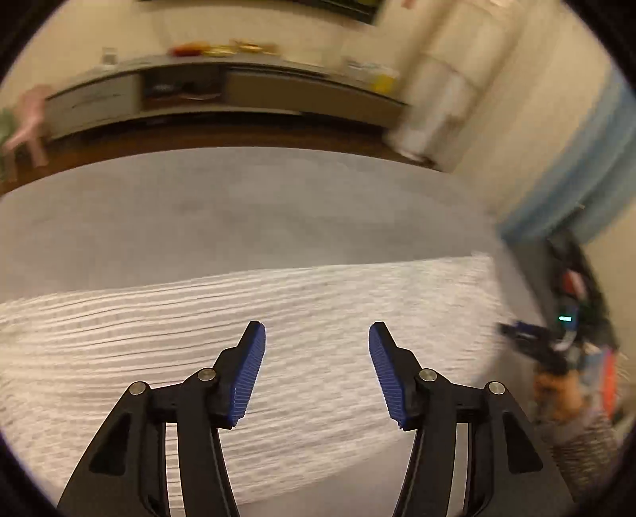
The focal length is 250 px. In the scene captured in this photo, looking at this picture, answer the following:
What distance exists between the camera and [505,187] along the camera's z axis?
46.20 inches

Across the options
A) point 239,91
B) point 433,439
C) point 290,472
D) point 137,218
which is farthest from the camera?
point 239,91

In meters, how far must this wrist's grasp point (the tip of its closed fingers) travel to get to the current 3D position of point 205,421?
0.082

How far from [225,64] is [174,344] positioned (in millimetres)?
1356

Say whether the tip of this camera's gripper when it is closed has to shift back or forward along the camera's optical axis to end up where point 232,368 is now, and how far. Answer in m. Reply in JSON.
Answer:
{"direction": "back", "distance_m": 0.048}

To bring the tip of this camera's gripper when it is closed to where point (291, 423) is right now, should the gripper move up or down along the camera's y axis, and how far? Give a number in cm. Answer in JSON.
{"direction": "down", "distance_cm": 15.0}

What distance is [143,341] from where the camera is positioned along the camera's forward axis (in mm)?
230

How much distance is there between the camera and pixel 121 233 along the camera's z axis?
0.286 metres

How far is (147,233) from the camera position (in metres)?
0.301

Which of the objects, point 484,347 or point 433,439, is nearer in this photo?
point 433,439

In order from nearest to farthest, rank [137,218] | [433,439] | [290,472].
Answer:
[433,439]
[290,472]
[137,218]

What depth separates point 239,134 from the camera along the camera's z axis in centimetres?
123.9

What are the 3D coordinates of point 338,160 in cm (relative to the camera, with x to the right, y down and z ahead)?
(5.5, -22.6, 51.8)

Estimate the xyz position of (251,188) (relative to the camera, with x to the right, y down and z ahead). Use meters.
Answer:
(-0.107, -0.125, 0.399)

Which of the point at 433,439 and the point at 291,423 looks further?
the point at 291,423

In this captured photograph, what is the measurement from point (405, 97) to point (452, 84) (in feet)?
1.255

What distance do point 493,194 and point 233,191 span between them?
5.363 ft

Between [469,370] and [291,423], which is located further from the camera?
[469,370]

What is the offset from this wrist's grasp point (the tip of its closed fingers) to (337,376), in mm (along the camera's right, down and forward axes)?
(29, 107, 147)

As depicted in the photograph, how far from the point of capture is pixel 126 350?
0.215m

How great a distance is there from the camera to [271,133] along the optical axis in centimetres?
130.5

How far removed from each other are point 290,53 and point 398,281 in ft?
4.893

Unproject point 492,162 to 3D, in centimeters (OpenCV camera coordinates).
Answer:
(118.7, -65.5, 121.2)

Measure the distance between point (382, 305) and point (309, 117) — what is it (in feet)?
4.862

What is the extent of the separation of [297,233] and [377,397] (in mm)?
265

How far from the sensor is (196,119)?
1.196 metres

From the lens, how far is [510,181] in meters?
1.130
